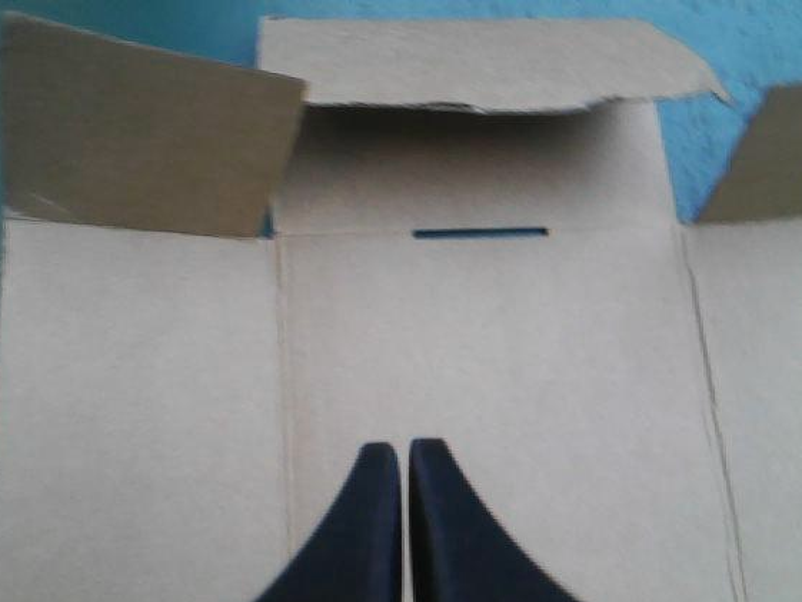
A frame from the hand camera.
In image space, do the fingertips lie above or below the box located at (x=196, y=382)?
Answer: below
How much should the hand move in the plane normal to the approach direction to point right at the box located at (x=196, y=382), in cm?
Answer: 8.2 to the left; 5.9 down
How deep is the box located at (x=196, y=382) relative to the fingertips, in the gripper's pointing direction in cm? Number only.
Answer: 15.9
